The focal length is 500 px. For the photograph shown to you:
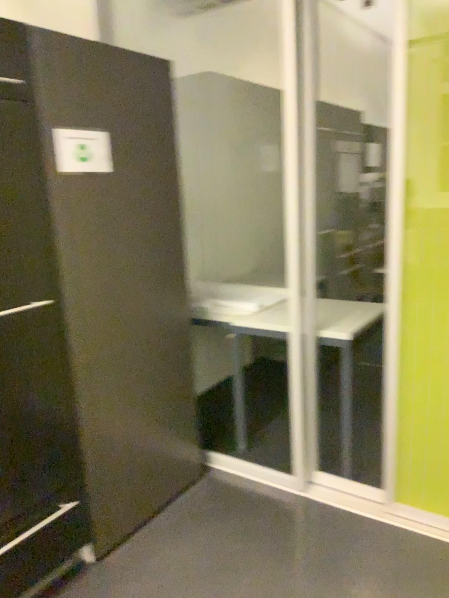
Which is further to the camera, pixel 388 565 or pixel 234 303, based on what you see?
pixel 234 303

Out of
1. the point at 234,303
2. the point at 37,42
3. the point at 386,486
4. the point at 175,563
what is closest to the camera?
the point at 37,42

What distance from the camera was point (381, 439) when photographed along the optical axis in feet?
6.92

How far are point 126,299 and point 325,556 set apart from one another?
48.2 inches

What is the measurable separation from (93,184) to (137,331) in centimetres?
60

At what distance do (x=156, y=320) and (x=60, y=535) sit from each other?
87 cm

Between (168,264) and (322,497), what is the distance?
1.23 metres

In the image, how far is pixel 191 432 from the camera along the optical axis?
2.46 metres

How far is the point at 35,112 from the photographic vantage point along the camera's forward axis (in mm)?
1544

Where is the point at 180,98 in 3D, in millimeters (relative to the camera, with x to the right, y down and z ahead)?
(-270, -1211, 3123)

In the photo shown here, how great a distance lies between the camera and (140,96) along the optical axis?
2.00 m

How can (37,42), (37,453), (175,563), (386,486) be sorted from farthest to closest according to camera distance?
(386,486)
(175,563)
(37,453)
(37,42)

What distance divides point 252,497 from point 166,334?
84 centimetres

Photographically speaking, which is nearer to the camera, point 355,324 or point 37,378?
point 37,378

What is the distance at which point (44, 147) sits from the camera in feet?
5.15

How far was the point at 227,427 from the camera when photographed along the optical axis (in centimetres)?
288

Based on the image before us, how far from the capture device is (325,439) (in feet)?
8.46

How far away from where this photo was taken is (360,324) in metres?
2.31

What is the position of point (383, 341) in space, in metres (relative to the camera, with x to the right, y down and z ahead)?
(0.67, 0.20, 2.11)

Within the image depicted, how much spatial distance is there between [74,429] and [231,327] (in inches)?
38.1

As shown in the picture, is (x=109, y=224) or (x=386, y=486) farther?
(x=386, y=486)

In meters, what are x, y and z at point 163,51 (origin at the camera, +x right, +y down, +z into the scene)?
(-0.33, -1.31, 2.73)

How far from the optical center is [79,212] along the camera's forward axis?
5.65 ft
